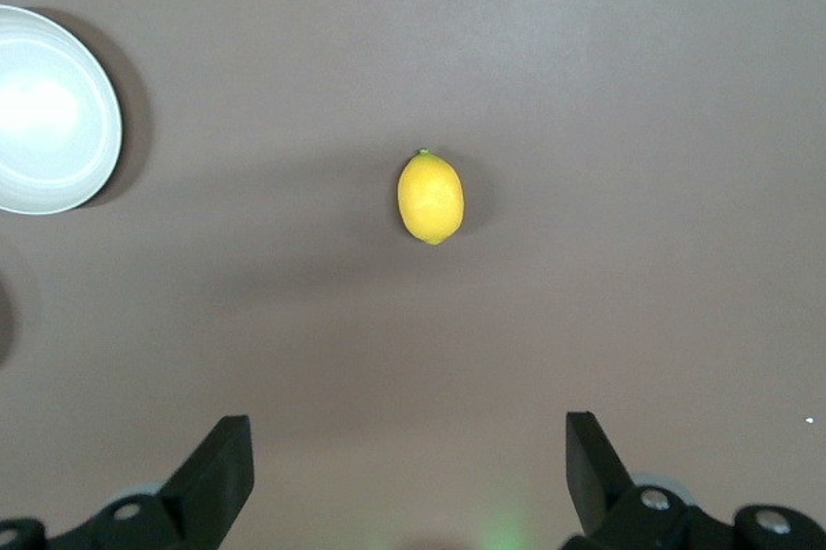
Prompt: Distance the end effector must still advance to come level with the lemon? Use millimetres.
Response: 343 mm.

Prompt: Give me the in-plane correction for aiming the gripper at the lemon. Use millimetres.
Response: 1 mm to the right, then 51 mm up.

